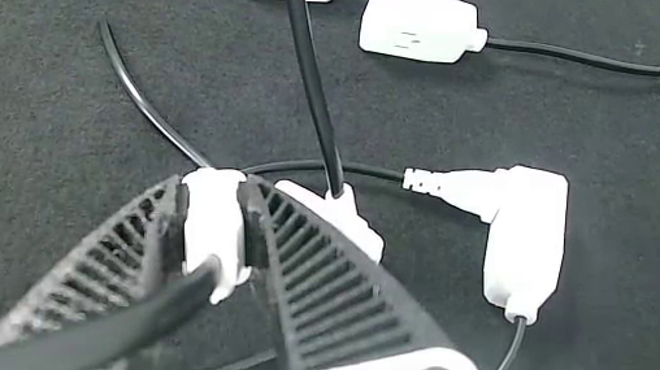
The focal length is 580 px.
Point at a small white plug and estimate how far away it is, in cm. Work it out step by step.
Pixel: (211, 235)
Edge pixels: (183, 236), (244, 236)
Size in pixels = 244 - 183 = 61 px
True size ~ 1.3 cm
Depth = focal length * true size / size in pixels = 580 * 1.3 / 61 = 12.4 cm
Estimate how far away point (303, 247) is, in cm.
10.8
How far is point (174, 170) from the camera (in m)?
0.245
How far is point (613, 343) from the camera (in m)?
0.214
